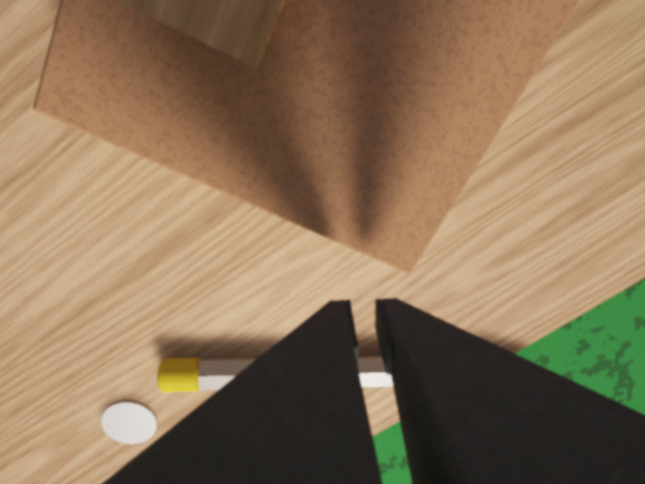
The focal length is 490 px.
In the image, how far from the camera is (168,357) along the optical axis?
16.0cm

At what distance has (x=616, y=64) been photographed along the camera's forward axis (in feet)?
0.445

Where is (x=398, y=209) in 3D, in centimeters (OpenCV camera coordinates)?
(1.7, -0.7, 10.9)

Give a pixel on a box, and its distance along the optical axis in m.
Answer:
(334, 75), 0.097 m

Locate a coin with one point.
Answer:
(129, 421)

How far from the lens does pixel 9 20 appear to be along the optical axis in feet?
0.394

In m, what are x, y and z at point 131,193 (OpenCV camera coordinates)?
(-0.054, -0.013, 0.138)

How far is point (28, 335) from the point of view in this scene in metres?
0.153

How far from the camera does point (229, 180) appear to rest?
0.339 ft

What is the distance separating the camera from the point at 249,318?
15.7cm

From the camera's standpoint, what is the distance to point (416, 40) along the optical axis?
0.315 ft

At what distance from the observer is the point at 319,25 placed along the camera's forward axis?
94 millimetres
